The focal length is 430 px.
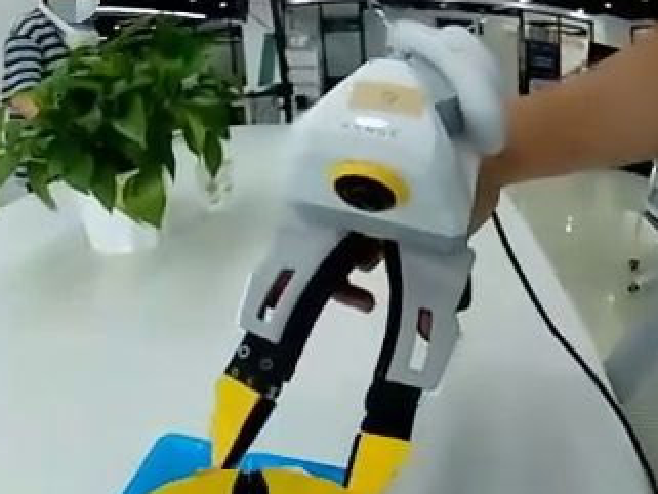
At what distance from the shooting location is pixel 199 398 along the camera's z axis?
0.33 metres

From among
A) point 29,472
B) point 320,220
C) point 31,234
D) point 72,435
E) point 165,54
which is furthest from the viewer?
point 31,234

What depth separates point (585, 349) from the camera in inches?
15.14

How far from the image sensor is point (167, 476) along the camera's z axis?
22.1cm

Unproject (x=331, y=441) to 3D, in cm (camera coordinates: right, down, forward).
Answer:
(0.6, 14.2, 29.7)

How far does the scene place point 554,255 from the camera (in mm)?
2482

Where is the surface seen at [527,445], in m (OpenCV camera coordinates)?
(0.160, 0.146, 0.284)

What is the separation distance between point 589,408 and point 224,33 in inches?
235.25

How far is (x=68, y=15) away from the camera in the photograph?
3.478ft

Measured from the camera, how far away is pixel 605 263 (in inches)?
94.01

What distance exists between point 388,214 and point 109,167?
17.13 inches

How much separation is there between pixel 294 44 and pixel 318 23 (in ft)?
1.62

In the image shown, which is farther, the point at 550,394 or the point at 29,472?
the point at 550,394

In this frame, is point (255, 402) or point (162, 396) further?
point (162, 396)

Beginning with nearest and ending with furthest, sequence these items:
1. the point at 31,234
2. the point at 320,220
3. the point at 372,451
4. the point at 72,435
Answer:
1. the point at 372,451
2. the point at 320,220
3. the point at 72,435
4. the point at 31,234

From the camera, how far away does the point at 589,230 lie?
2.86 metres

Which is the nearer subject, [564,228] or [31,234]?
[31,234]

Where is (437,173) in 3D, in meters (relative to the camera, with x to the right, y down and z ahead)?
(0.036, -0.024, 0.139)

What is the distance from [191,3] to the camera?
4699 mm

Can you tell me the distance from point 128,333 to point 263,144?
3.227 ft

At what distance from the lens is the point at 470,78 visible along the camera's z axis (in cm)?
14.0

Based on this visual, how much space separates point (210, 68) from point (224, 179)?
0.804ft

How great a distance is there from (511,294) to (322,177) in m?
0.41
